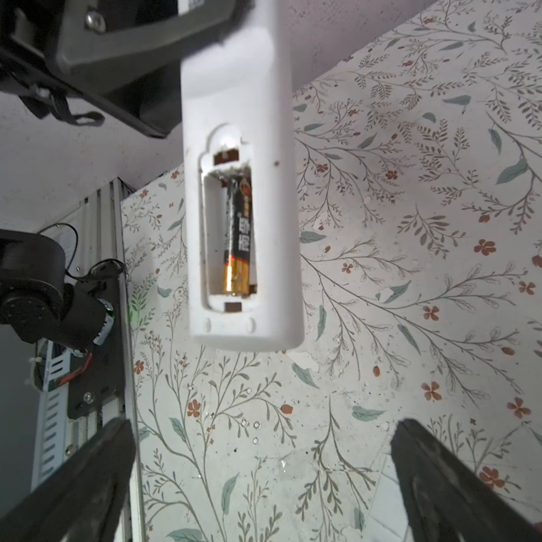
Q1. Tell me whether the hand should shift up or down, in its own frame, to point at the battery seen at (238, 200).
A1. up

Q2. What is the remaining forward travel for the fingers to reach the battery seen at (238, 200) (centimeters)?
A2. 5.3

